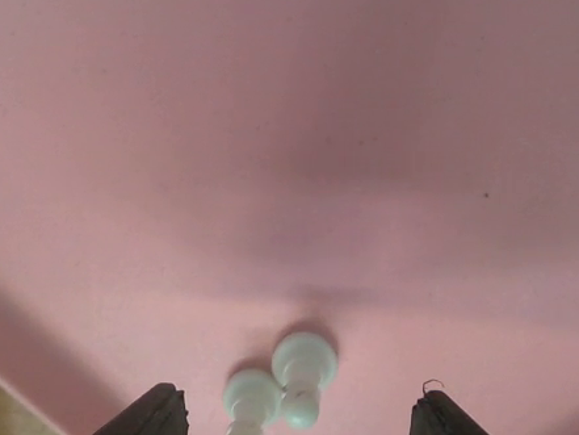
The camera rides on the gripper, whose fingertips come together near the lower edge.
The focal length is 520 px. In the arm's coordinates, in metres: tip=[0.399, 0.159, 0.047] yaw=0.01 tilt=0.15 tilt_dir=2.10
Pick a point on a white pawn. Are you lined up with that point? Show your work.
White pawn: at (303, 366)
Spot straight below the gripper: (313, 337)
Error right in the image ≈ -0.002 m
Error up in the image ≈ -0.004 m
Image right, in the arm's axes = (cos(yaw), sin(yaw)) = (cos(0.01), sin(0.01)) = (1.000, 0.010)
Image up, in the arm's axes = (-sin(yaw), cos(yaw)) = (-0.010, 1.000)
Move = error right × image right + error up × image up = -0.002 × (1.000, 0.010) + (-0.004) × (-0.010, 1.000) = (-0.002, -0.004) m
Goal = tip + move = (0.399, 0.159) + (-0.002, -0.004) = (0.397, 0.155) m
Length of the move = √((-0.002)² + (-0.004)²) = 0.004 m
Lined up (within 0.02 m)? 0.004 < 0.02, so yes
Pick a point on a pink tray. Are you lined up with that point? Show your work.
Pink tray: at (179, 139)
Spot straight below the gripper: (313, 337)
Error right in the image ≈ -0.031 m
Error up in the image ≈ 0.046 m
Image right, in the arm's axes = (cos(yaw), sin(yaw)) = (cos(0.01), sin(0.01)) = (1.000, 0.010)
Image up, in the arm's axes = (-sin(yaw), cos(yaw)) = (-0.010, 1.000)
Move = error right × image right + error up × image up = -0.031 × (1.000, 0.010) + 0.046 × (-0.010, 1.000) = (-0.031, 0.046) m
Goal = tip + move = (0.399, 0.159) + (-0.031, 0.046) = (0.368, 0.205) m
Length of the move = √((-0.031)² + 0.046²) = 0.055 m
Lined up (within 0.02 m)? 0.055 ≥ 0.02, so no
